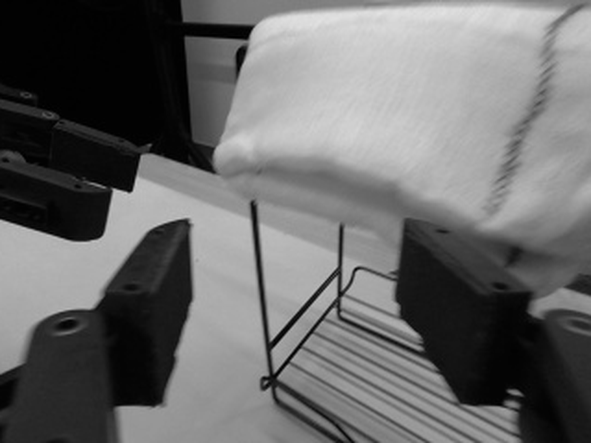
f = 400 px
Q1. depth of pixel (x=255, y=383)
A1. Depth: 332mm.

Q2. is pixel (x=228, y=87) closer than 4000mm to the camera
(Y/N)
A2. Y

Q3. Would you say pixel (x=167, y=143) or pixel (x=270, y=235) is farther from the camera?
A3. The farther one is pixel (x=167, y=143).

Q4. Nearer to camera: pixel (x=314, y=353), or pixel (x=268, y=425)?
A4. That's pixel (x=268, y=425).

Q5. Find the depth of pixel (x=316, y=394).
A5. Pixel (x=316, y=394) sits about 325mm away.

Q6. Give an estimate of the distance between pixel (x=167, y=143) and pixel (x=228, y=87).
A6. The distance is about 377mm.

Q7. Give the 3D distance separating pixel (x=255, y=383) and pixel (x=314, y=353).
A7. They're about 58mm apart.

